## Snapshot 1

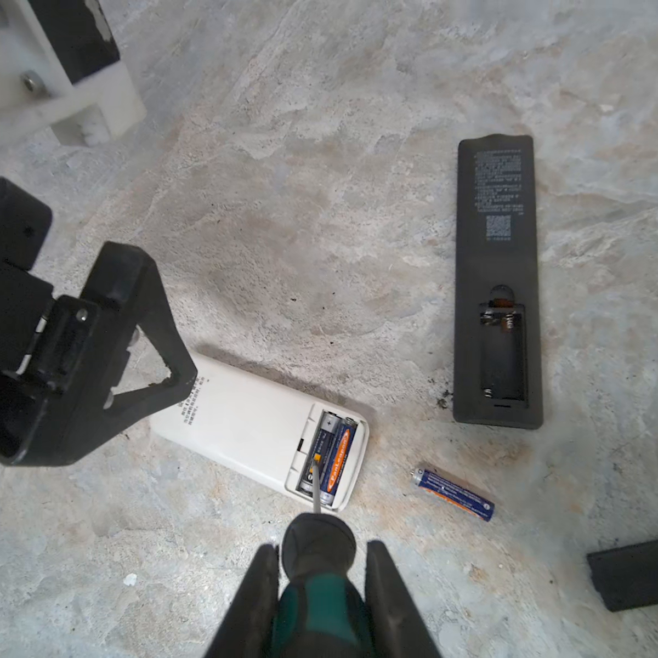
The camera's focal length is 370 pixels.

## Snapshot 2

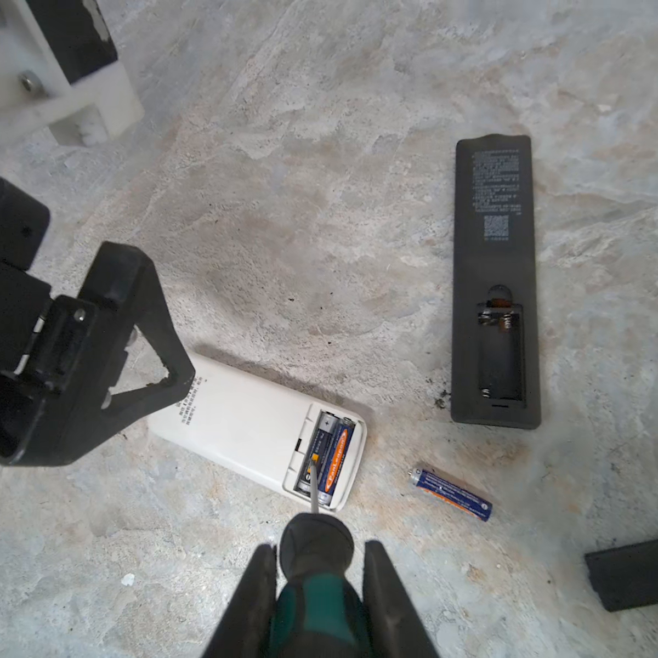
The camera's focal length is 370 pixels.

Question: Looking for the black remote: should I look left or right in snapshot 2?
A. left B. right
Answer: B. right

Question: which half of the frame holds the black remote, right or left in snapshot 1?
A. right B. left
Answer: A. right

